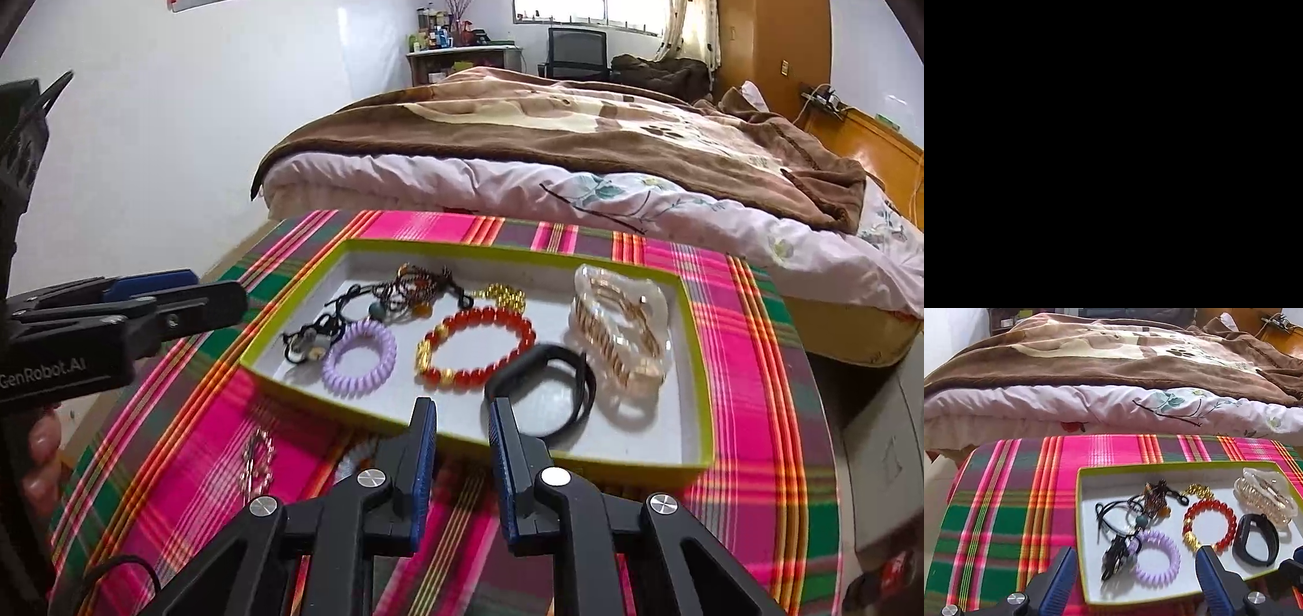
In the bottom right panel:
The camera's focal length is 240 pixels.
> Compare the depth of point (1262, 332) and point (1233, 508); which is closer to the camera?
Point (1233, 508).
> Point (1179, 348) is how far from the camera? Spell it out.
One thousand one hundred four millimetres.
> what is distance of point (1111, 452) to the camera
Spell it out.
Three hundred thirty-nine millimetres.
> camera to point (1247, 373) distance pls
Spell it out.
Nine hundred sixty-two millimetres.
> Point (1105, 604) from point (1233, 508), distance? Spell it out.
One hundred ninety-eight millimetres.
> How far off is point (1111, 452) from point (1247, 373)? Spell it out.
Nine hundred seventy-five millimetres.
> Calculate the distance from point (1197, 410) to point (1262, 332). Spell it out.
One thousand eight hundred forty-five millimetres.
